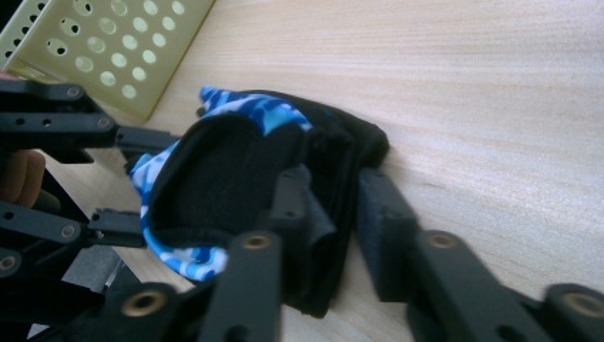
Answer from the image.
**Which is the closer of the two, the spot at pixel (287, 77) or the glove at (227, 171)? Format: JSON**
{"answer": "glove at (227, 171)"}

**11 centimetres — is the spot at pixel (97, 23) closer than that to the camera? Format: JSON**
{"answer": false}

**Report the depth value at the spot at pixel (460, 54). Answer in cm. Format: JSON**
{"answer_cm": 11.6}

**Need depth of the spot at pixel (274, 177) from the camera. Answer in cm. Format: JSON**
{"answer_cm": 9.8}

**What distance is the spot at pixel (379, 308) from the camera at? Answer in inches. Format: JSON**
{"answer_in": 3.8}

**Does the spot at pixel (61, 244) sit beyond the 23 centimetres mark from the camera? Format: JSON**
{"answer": false}

